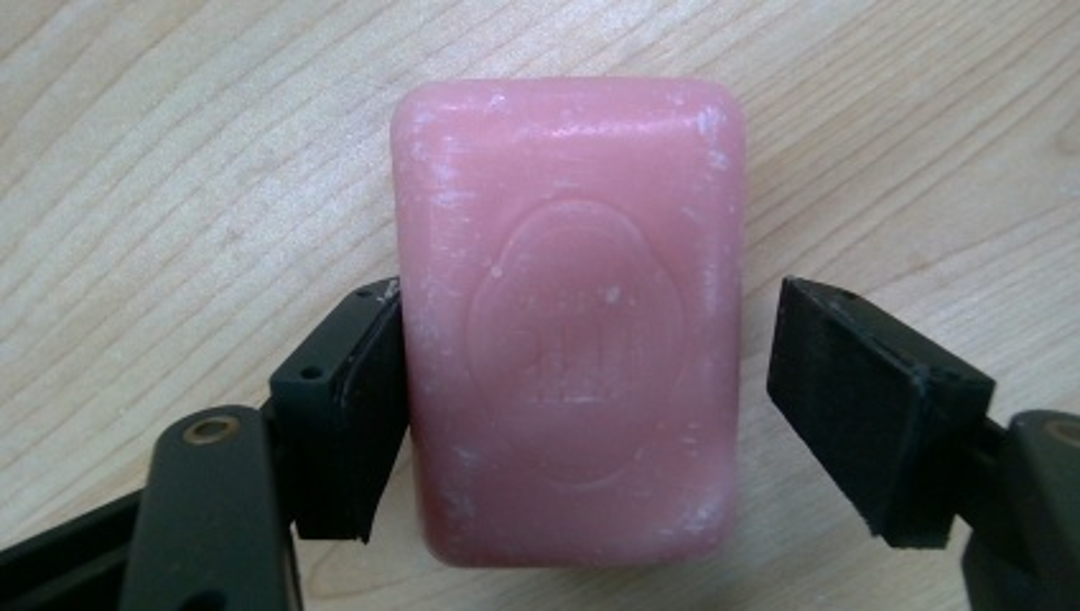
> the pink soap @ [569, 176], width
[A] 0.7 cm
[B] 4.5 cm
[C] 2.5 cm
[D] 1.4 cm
B
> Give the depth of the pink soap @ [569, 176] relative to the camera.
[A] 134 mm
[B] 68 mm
B
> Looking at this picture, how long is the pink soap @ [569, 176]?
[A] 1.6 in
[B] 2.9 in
B
